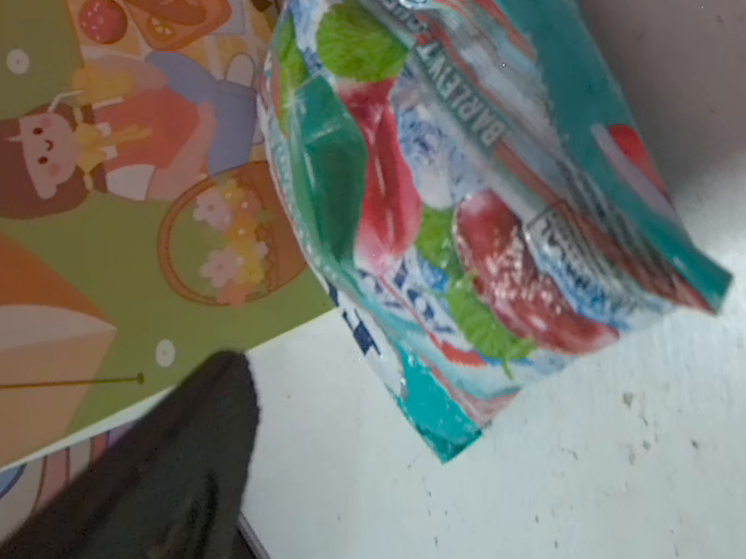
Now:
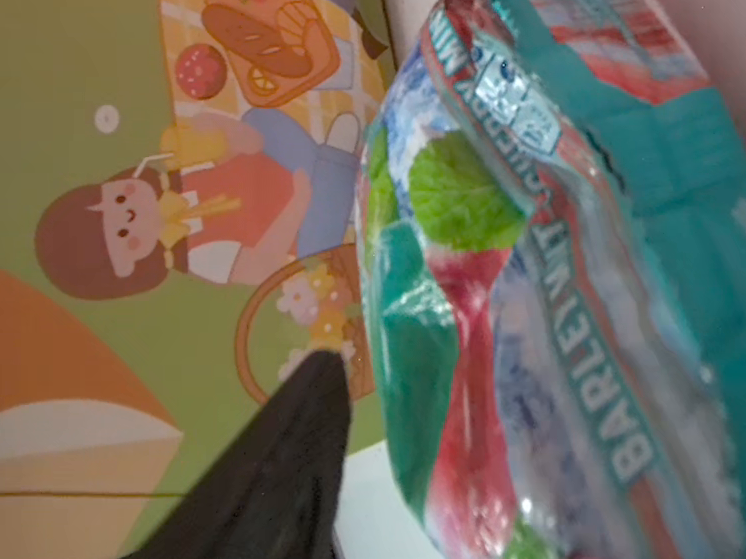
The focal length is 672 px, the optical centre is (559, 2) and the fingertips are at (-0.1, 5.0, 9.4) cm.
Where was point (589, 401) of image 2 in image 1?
[464, 115]
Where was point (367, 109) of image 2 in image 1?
[259, 48]
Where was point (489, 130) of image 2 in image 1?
out of view
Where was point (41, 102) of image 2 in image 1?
out of view
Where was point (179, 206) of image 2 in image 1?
[94, 136]
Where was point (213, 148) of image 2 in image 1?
[121, 85]
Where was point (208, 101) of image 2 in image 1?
[112, 45]
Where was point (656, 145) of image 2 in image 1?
out of view
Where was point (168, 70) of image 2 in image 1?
[72, 19]
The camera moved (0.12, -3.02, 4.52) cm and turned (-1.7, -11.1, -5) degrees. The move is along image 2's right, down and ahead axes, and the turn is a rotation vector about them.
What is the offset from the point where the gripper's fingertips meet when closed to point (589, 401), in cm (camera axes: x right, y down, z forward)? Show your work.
In image 1: (464, 115)
Lens distortion: small
Corrected for the turn = (464, 115) rotated by (1.7, 11.1, 5) degrees = (586, 91)
Disparity in y = 91 − 401 = -310 px
Pixels from centre = 91 − 2 = 89 px
Depth = (focal length × move down − pixels from centre × move ahead) / disparity = (672 × (-3.02) − 89 × 4.52) / (-310) = (-2029.44 − 402.28) / (-310) = -2431.72 / (-310) = 7.8 cm
Right of the camera ≈ 0.4 cm
Down from the camera ≈ 4.4 cm
From the fingertips = (right, down, depth) − fingertips = (0.4, 4.4, 7.8) − (-0.1, 5.0, 9.4) = (0.5, -0.6, -1.6) cm
Between the fingers? maybe
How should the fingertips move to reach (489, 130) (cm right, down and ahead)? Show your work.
In image 1: out of view, so can't triangulate
Depth ≈ 10.0 cm
Right of the camera = (x − centre x) × depth / focal length = (489 − 559) × 10.0 / 672 = -1.0 cm
Down from the camera = (y − centre y) × depth / focal length = (130 − 2) × 10.0 / 672 = 1.9 cm
From the fingertips = (right, down, depth) − fingertips = (-1.0, 1.9, 10.0) − (-0.1, 5.0, 9.4) = (-0.9, -3.1, 0.6) cm
Between the fingers? no
